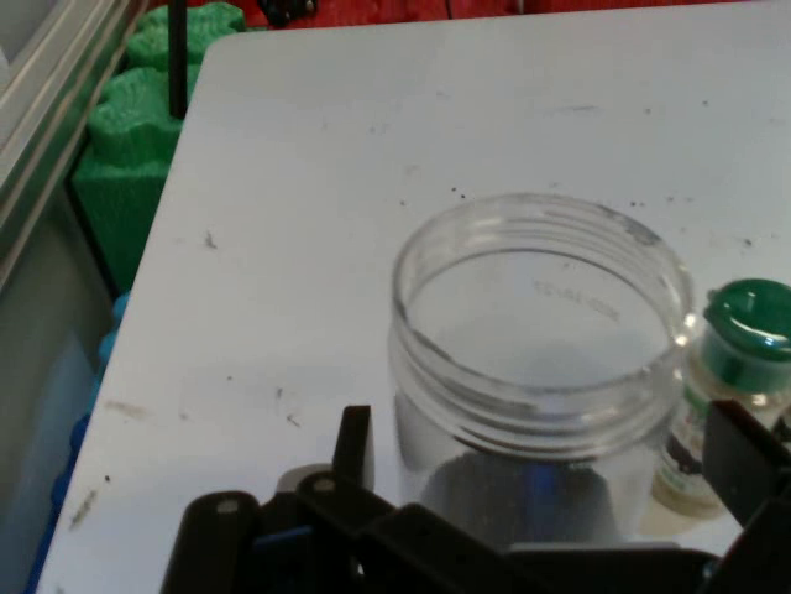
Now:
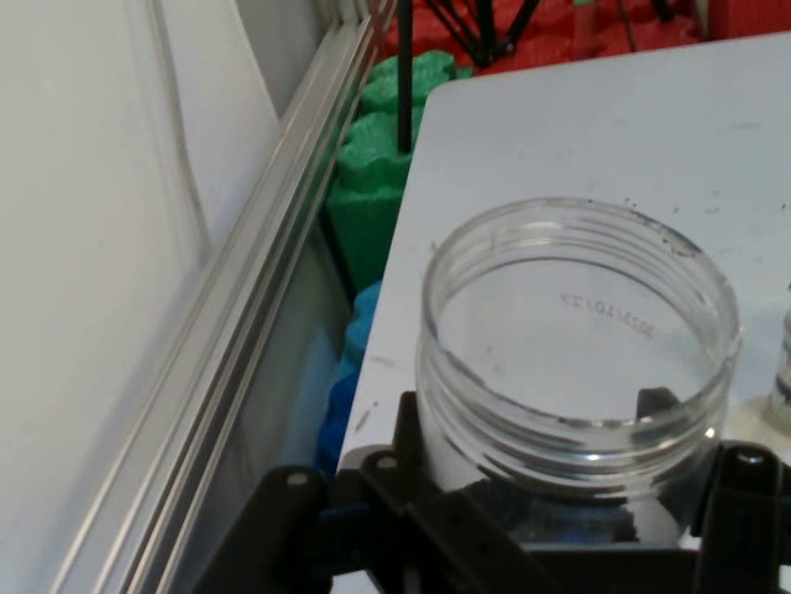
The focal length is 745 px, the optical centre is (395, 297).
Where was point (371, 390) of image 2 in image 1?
[104, 451]
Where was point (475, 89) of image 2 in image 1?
[267, 45]
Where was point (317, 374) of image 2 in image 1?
[66, 396]
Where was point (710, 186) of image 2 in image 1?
[546, 174]
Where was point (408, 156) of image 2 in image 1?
[183, 123]
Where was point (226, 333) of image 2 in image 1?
out of view
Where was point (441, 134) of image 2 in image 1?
[224, 95]
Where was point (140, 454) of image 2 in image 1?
out of view
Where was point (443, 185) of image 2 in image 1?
[224, 158]
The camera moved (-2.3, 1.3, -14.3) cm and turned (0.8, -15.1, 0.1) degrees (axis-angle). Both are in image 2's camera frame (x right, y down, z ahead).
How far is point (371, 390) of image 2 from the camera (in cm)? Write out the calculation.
Match in image 1: (104, 451)
Lens distortion: small
Without the rotation = (104, 451) rotated by (-0.8, 15.1, -0.1) degrees = (313, 452)
Disparity in y = 452 − 390 = 62 px
Pixels from centre = 452 − 297 = 155 px
Depth = (focal length × move down − pixels from centre × move ahead) ÷ disparity = (745 × 1.3 − 155 × (-14.3)) ÷ 62 = (968.5 − (-2216.5)) ÷ 62 = 3185 ÷ 62 = 51.4 cm
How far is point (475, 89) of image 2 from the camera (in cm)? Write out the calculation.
Match in image 1: (267, 45)
Lens distortion: small
Without the rotation = (267, 45) rotated by (-0.8, 15.1, -0.1) degrees = (464, 59)
Disparity in y = 59 − 89 = -30 px
Pixels from centre = 59 − 297 = -238 px
Depth = (focal length × move down − pixels from centre × move ahead) ÷ disparity = (745 × 1.3 − (-238) × (-14.3)) ÷ (-30) = (968.5 − 3403.4) ÷ (-30) = -2434.9 ÷ (-30) = 81.2 cm
